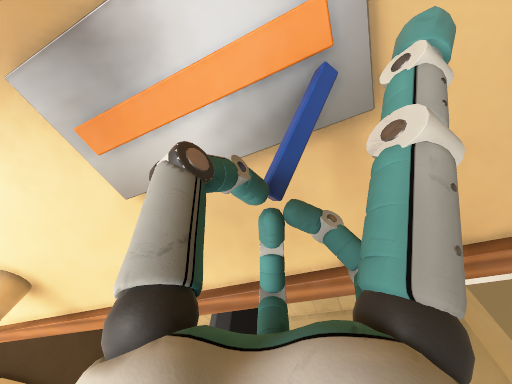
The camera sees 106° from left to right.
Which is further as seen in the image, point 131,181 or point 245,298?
point 245,298

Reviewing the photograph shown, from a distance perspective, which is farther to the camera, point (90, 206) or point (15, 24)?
point (90, 206)

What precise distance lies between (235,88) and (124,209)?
0.255 metres

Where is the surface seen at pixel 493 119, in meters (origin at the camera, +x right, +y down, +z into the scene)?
(0.243, -0.074, 0.198)

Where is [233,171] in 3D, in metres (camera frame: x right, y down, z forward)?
(-0.011, -0.010, 0.094)

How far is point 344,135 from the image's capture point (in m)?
0.216

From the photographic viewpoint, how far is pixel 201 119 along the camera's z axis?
19.9 centimetres

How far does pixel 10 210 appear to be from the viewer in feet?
1.033

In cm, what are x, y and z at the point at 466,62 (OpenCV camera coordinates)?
(18.7, -11.5, 17.2)

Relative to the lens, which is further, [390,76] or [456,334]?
[390,76]

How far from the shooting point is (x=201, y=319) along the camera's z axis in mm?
2799

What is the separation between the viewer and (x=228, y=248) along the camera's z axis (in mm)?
343

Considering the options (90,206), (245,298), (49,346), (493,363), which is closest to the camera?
(90,206)

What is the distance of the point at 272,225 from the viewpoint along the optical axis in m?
0.124

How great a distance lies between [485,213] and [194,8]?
42.1 centimetres

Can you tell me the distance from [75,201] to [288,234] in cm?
33.3

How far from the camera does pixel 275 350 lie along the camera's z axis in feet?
0.118

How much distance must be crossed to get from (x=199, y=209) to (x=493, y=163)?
1.114 feet

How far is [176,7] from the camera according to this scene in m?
0.150

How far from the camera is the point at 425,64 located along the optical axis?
6.3cm

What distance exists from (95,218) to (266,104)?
326 mm

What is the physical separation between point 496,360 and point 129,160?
297.7 cm

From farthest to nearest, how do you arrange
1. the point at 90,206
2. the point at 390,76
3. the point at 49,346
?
the point at 49,346 > the point at 90,206 > the point at 390,76
